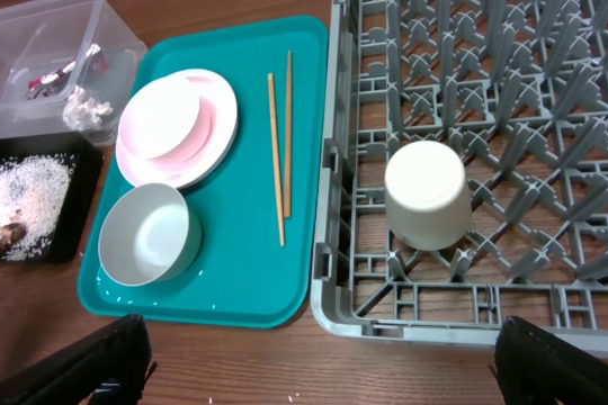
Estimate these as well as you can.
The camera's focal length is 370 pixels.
In the gripper's camera frame, the direction toward the grey rack @ (533, 82) is up.
In the left-right direction, the white bowl @ (150, 236) is displaced from the claw by 22 centimetres left.
The estimated depth of the white cup @ (428, 206) from the camera is 25 centimetres.
Seen from the wrist camera, the white cup @ (428, 206) is offset from the fingertips by 7 centimetres right.
Measured against the claw, the grey rack @ (533, 82) lies right.
